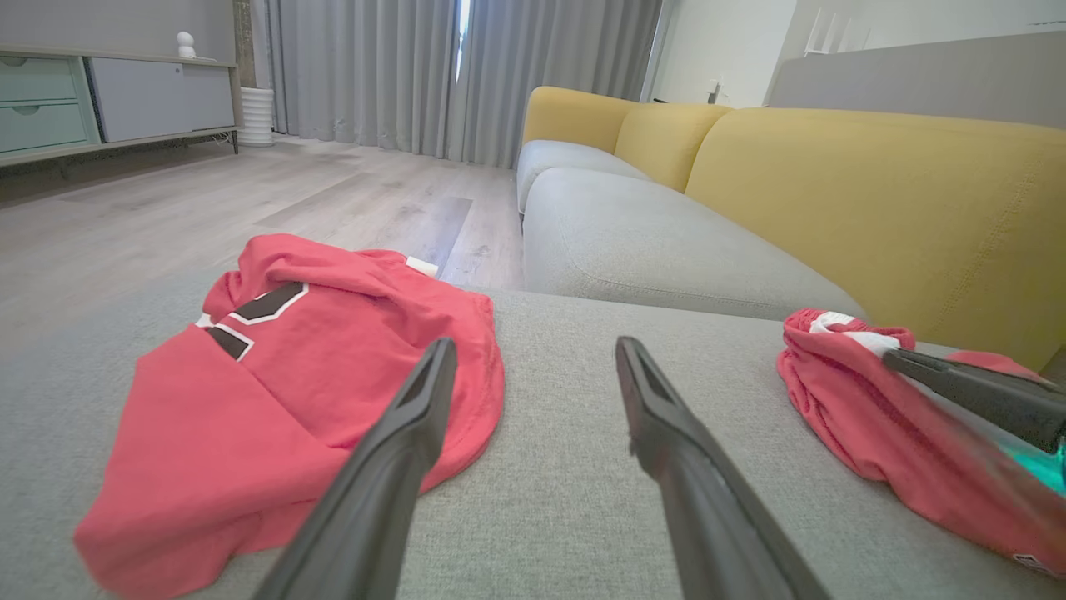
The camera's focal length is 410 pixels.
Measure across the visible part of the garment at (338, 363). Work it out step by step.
True size: about 24.1 cm
Opposite edges: (108, 464), (489, 299)
Apparent size = sqrt((489 - 108)^2 + (464 - 299)^2) = 415 px
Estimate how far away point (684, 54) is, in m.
2.519
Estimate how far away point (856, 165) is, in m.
0.815
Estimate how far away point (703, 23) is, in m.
2.315
